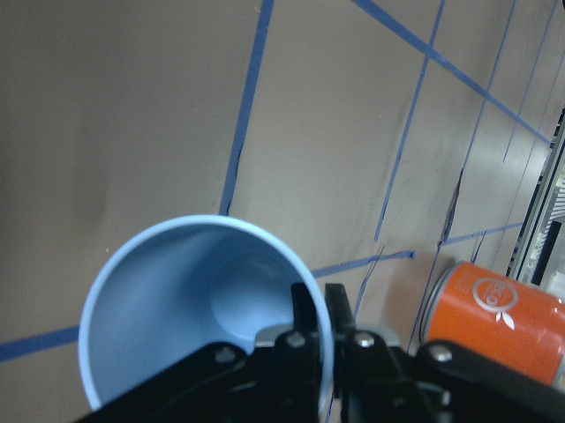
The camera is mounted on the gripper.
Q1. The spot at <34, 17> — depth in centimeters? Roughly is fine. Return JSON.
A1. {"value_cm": 17}

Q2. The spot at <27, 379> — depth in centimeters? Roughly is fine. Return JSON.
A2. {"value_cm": 21}

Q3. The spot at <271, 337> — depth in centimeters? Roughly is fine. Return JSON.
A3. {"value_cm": 12}

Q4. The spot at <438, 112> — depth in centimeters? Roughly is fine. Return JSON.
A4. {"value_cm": 50}

